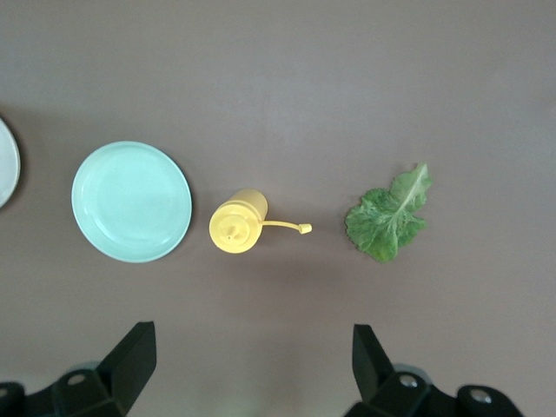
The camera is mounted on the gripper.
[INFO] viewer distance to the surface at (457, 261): 23 in
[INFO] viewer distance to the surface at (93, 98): 21 in
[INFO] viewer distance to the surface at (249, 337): 24 in
